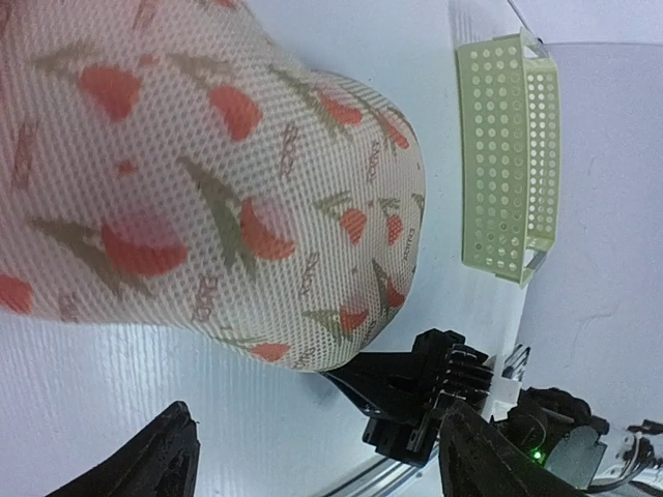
For pointing straight at the pale green basket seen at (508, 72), is the needed shift up or down in the camera frame?
up
i need the depth for the pale green basket
roughly 0.304 metres
Would the gripper have to move left or right to meet the pale green basket?
right
